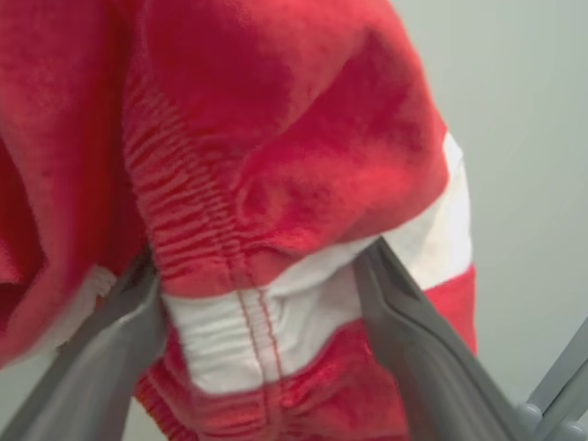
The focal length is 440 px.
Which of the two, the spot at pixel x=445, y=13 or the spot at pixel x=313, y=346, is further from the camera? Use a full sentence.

Checking the spot at pixel x=445, y=13 against the spot at pixel x=313, y=346, the farther from the camera turns out to be the spot at pixel x=445, y=13.

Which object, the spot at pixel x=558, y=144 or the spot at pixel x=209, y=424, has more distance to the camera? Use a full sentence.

When the spot at pixel x=558, y=144 and the spot at pixel x=209, y=424 are compared by camera distance, the farther is the spot at pixel x=558, y=144.

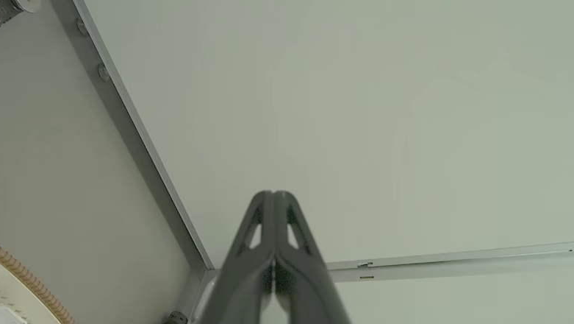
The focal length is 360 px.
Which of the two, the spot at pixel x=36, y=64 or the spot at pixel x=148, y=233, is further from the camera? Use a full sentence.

Checking the spot at pixel x=36, y=64 against the spot at pixel x=148, y=233, the farther from the camera turns out to be the spot at pixel x=148, y=233.

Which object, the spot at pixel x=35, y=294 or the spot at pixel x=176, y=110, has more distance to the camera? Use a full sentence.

When the spot at pixel x=35, y=294 and the spot at pixel x=176, y=110 are compared by camera distance, the farther is the spot at pixel x=176, y=110.

